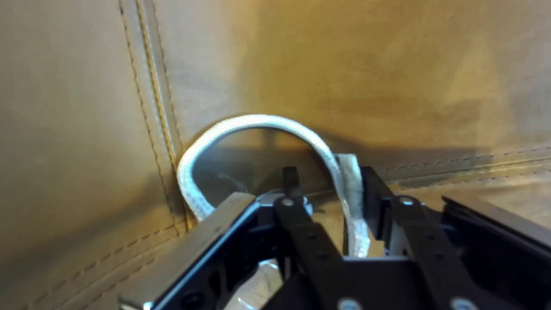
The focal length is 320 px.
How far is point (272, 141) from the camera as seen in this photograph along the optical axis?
16.9 cm

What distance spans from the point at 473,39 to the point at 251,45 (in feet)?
0.348

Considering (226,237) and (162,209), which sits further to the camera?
(162,209)

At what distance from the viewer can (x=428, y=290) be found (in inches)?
3.00

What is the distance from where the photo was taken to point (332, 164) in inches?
6.40

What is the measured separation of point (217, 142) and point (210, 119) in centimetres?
1.3

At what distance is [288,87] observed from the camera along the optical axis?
0.160 m

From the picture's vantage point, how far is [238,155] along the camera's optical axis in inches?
6.76

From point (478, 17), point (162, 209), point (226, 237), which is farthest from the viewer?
point (162, 209)

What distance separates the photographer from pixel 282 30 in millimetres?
153

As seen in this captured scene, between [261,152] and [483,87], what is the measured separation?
11.6cm

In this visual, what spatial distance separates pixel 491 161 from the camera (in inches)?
6.41

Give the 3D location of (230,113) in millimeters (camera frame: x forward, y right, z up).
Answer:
(164, -23, 22)

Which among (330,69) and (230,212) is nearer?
(230,212)

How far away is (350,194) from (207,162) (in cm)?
7.8

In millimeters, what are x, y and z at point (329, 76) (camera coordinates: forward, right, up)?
(158, 27, 39)

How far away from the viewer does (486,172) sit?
0.164m

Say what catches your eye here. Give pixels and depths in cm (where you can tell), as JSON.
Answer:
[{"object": "white rope", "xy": [258, 121]}, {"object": "paler flat strip", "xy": [351, 172], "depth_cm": 15.9}]
